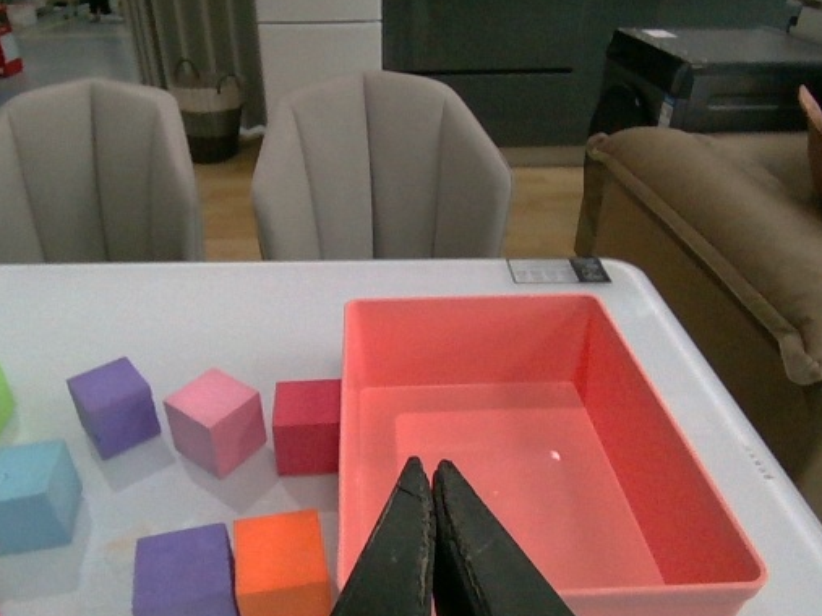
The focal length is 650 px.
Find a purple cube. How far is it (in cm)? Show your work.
Location: (184, 605)
Edge pixels: (134, 602), (233, 584)
Size in pixels = √((233 - 134)² + (602 - 584)²) = 101 px
Actual size ≈ 6.1 cm
Depth = focal length × actual size / size in pixels = 650 × 6.1 / 101 = 39.3 cm
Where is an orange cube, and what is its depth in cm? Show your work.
Location: (284, 597)
Edge pixels: (236, 585), (327, 572)
Size in pixels = √((327 - 236)² + (585 - 572)²) = 92 px
Actual size ≈ 5.9 cm
Depth = focal length × actual size / size in pixels = 650 × 5.9 / 92 = 41.7 cm
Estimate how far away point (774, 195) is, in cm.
126.2
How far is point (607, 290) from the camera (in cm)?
86.1
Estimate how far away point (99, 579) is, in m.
0.489
